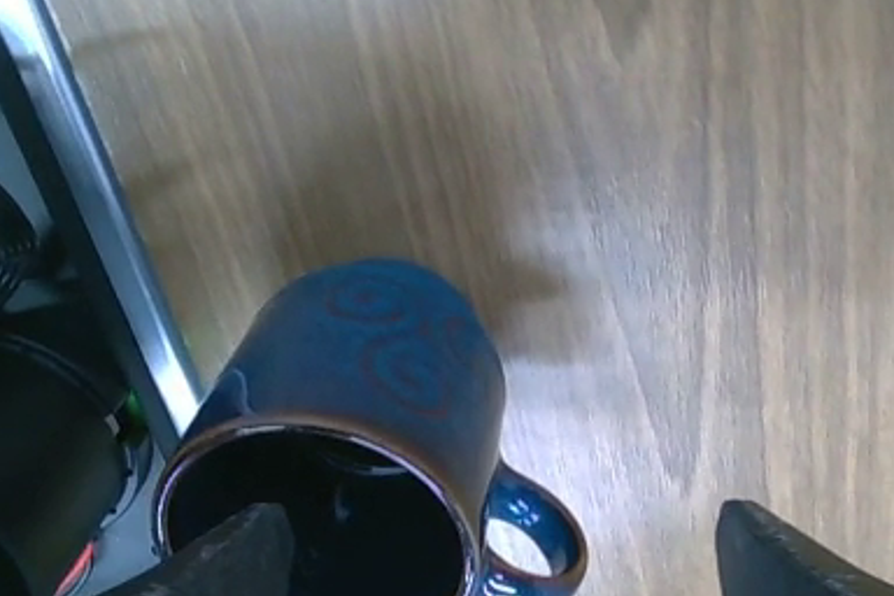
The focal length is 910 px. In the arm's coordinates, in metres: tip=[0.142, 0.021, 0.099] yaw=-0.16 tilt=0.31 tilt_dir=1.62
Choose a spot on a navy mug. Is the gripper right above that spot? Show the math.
Navy mug: at (350, 415)
Spot straight below the gripper: (526, 282)
Offset right in the image ≈ -0.027 m
Offset up in the image ≈ 0.009 m, ignoring height (the point only appears below the landing spot because of the viewpoint)
Image right, in the arm's axes = (cos(yaw), sin(yaw)) = (cos(-0.16), sin(-0.16)) = (0.987, -0.159)
Image up, in the arm's axes = (-sin(yaw), cos(yaw)) = (0.159, 0.987)
Move = offset right · image right + offset up · image up = -0.027 · (0.987, -0.159) + 0.009 · (0.159, 0.987) = (-0.025, 0.013) m
Goal = tip + move = (0.142, 0.021) + (-0.025, 0.013) = (0.117, 0.034) m
Length of the move = √((-0.025)² + 0.013²) = 0.028 m
Lined up (within 0.02 m)? 0.028 ≥ 0.02, so no
